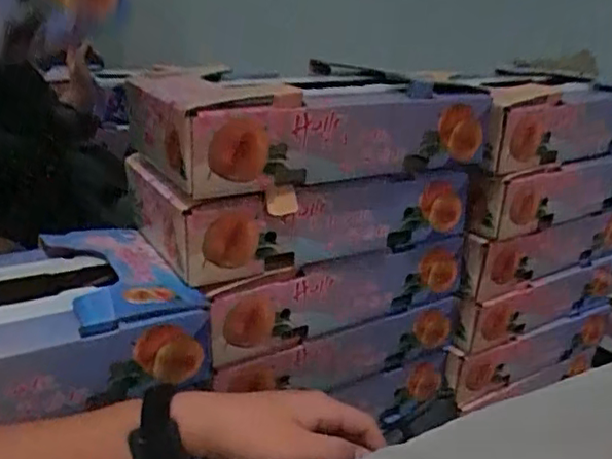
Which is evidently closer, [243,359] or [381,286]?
[243,359]

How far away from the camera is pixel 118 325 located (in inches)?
24.24

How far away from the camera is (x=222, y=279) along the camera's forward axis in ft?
2.333

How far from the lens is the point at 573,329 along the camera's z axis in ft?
3.603

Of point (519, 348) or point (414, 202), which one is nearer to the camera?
point (414, 202)

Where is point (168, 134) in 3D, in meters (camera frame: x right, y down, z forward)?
(-0.156, -0.108, 0.706)

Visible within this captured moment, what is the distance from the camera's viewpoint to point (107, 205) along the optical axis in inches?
46.06

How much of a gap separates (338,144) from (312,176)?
0.056 m

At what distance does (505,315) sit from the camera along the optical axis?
3.254 ft

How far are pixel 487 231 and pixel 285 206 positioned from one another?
0.339 metres

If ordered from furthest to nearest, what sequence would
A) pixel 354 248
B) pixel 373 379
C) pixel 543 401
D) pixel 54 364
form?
pixel 373 379, pixel 354 248, pixel 54 364, pixel 543 401

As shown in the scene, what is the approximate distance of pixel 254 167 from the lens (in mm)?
685

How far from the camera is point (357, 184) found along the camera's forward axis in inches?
30.00

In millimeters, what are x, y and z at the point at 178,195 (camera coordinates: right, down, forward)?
(-143, -39, 699)

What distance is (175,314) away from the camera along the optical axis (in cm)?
63.5

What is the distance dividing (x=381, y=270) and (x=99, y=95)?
1.169 meters

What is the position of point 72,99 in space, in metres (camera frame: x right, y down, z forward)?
(-0.617, -0.344, 1.646)

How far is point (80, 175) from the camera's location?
121.7cm

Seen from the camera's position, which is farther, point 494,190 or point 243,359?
point 494,190

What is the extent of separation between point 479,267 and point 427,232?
0.468 feet

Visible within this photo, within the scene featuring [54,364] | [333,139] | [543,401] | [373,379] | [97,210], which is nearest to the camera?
[543,401]

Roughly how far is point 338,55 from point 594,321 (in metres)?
0.684

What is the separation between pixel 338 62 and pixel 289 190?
0.883 ft
